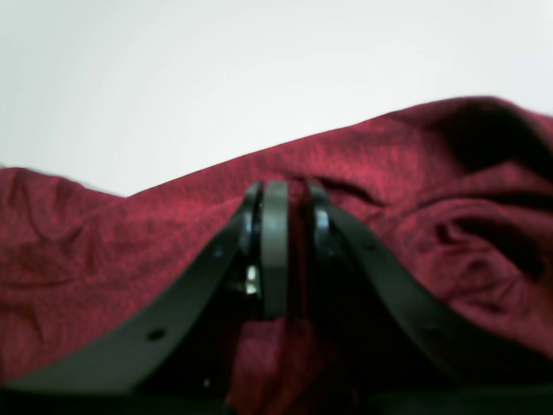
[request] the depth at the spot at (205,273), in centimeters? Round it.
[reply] 7 cm
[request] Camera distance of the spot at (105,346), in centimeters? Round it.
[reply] 6 cm
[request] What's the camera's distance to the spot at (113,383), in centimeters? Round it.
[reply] 5 cm
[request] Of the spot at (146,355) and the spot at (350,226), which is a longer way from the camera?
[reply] the spot at (350,226)
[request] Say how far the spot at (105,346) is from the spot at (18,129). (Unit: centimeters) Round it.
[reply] 20 cm
